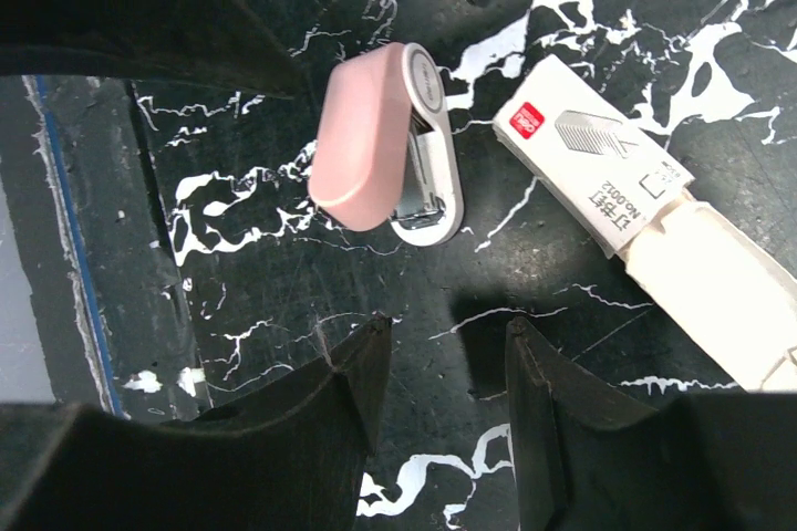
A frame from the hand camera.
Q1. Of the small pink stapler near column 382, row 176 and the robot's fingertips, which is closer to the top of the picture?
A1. The small pink stapler near column 382, row 176 is closer to the top edge than the robot's fingertips.

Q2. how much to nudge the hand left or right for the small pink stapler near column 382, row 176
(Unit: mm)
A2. I need to move sideways to line up with the small pink stapler near column 382, row 176, and the move is 16 millimetres left.

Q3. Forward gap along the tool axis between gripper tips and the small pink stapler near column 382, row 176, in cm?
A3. To be level with the small pink stapler near column 382, row 176, the gripper must still advance 2 centimetres.

